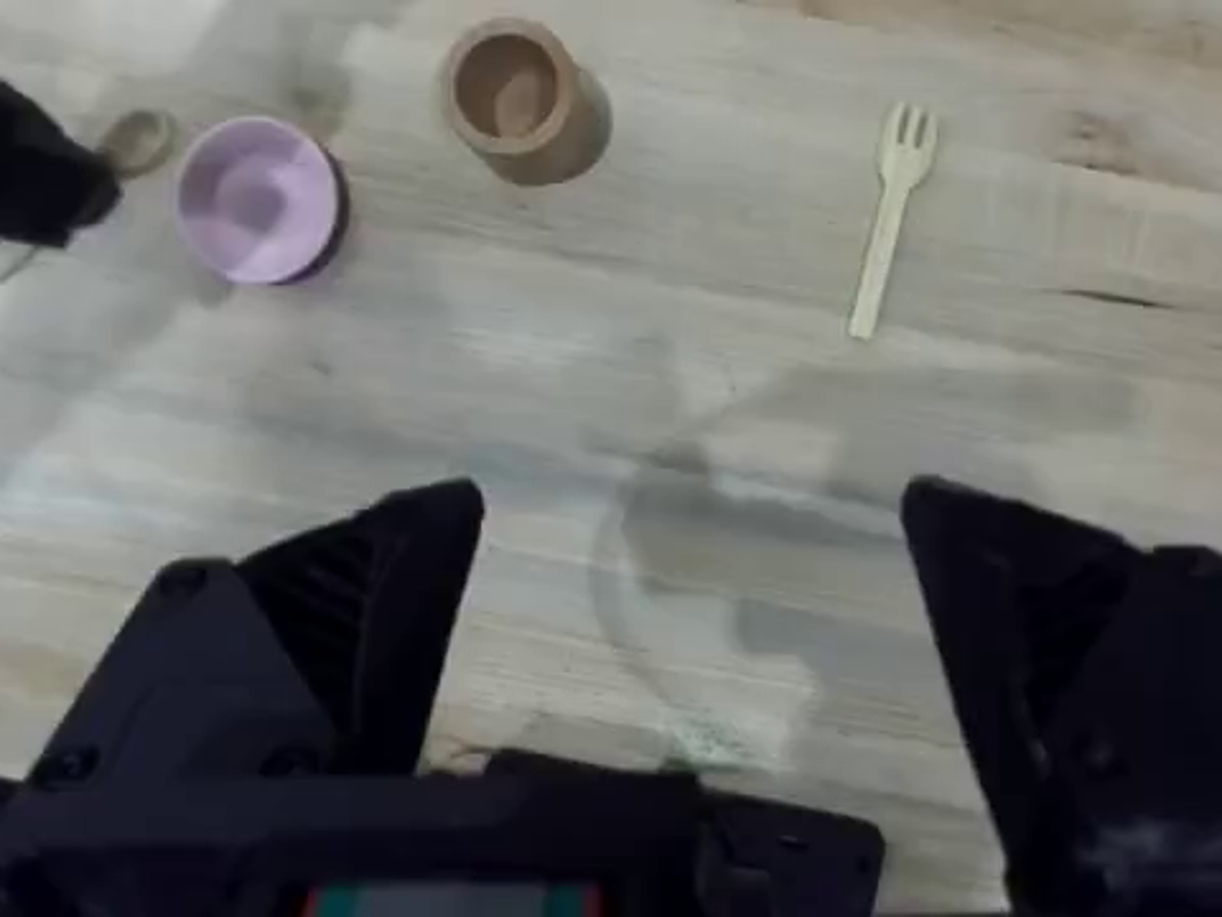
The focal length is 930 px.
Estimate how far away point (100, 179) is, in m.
0.354
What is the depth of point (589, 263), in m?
0.453
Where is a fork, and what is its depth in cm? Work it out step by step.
Position in the image: (887, 217)
Endpoints: (869, 339), (916, 104)
Apparent size = √((916 - 869)² + (339 - 104)²) = 240 px
Real size ≈ 11.4 cm
Distance = focal length × real size / apparent size = 930 × 11.4 / 240 = 44.2 cm
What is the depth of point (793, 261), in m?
0.450
